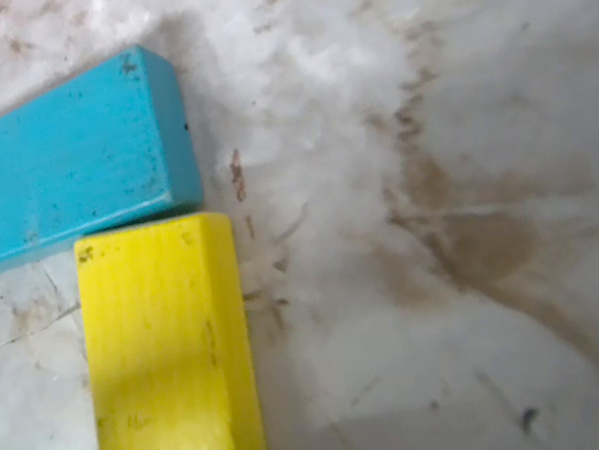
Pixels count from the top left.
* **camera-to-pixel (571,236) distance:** 9.3 cm.
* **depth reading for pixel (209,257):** 9.3 cm.
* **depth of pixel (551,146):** 9.4 cm.
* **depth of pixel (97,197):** 9.7 cm.
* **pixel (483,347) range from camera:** 9.6 cm.
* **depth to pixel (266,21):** 10.4 cm.
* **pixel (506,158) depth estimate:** 9.5 cm.
